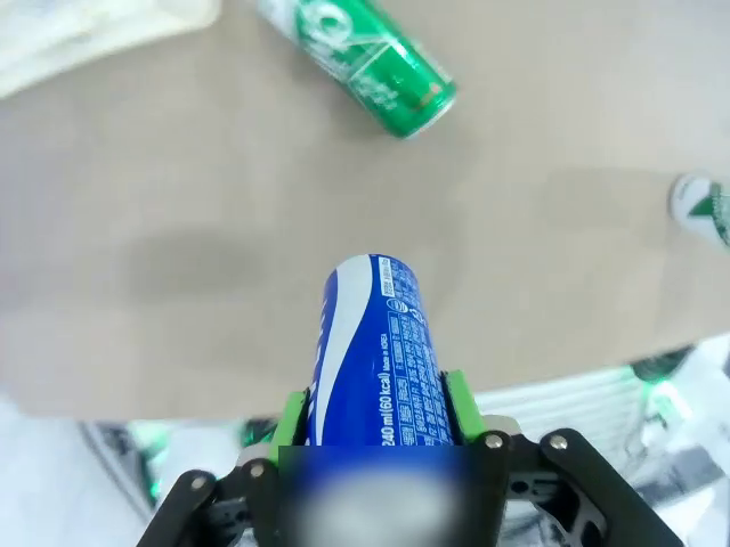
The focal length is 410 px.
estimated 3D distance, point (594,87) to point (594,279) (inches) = 7.1
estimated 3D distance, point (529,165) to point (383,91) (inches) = 5.7
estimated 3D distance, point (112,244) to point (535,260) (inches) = 13.5
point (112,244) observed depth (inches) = 10.8
